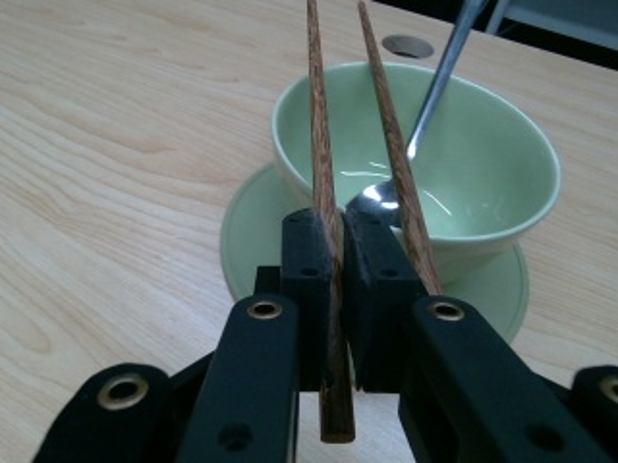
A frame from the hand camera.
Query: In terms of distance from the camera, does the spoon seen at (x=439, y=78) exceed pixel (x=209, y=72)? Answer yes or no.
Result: No
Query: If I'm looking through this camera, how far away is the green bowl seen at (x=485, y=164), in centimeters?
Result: About 21 cm
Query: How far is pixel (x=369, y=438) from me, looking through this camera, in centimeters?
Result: About 16 cm
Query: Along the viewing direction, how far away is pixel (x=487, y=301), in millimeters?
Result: About 205 mm
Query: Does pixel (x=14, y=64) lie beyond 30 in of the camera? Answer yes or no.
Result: No
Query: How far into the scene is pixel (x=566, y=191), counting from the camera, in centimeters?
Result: About 27 cm
